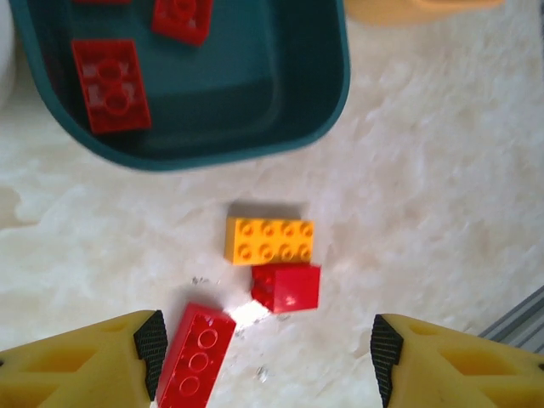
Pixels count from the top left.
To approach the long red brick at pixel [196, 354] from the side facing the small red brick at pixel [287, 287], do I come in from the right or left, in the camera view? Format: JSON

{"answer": "right"}

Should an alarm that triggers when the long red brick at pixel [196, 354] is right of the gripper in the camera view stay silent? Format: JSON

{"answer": "yes"}

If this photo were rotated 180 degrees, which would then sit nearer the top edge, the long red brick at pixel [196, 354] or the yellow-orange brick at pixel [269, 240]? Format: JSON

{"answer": "the long red brick"}

